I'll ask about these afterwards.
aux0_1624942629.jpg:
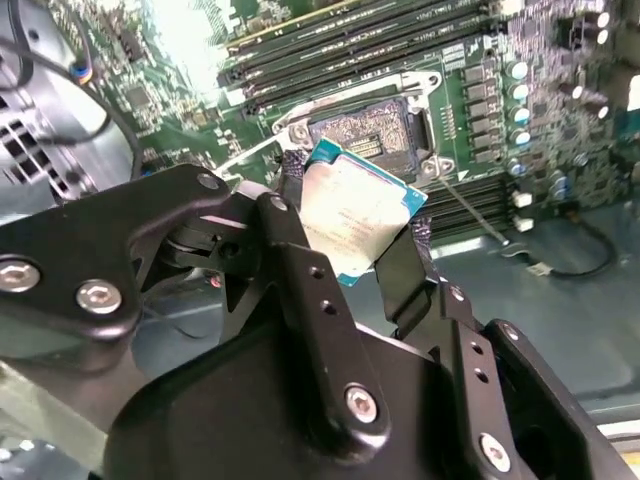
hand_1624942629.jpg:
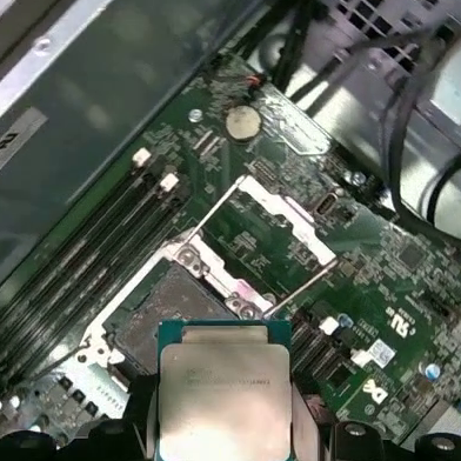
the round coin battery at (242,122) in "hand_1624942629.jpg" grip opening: 2cm
